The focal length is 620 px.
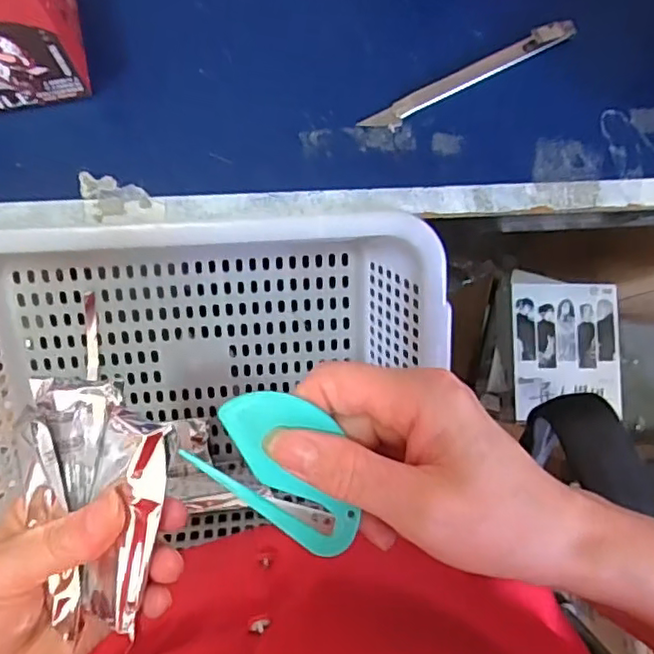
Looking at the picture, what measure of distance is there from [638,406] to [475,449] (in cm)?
113.1

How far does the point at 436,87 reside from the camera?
1.287 ft

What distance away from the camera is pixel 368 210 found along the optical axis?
0.383 metres

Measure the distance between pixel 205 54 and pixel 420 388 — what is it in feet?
0.889

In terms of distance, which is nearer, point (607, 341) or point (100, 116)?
point (100, 116)

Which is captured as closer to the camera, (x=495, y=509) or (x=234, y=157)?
(x=495, y=509)

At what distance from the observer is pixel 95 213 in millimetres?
371

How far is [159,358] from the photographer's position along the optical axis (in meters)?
0.499

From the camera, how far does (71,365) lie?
0.490 m

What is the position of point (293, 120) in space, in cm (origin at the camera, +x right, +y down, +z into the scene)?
(-2.1, -12.9, 38.8)

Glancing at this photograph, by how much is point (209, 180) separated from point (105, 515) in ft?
0.691

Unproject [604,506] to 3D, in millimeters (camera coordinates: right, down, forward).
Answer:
(109, 71, 245)

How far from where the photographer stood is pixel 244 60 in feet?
1.284

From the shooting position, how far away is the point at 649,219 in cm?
42.0

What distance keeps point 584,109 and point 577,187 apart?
0.178 ft

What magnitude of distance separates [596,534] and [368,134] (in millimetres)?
263

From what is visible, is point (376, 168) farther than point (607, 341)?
No

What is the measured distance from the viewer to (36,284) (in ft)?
1.535

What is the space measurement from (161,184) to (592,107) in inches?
11.08

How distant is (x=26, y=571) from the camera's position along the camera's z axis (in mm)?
251

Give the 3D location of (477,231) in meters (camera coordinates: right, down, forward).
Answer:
(0.288, -0.183, 1.193)

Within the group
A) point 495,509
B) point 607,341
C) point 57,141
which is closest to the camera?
point 495,509

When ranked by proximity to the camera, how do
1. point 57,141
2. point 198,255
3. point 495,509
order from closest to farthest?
point 495,509 < point 57,141 < point 198,255
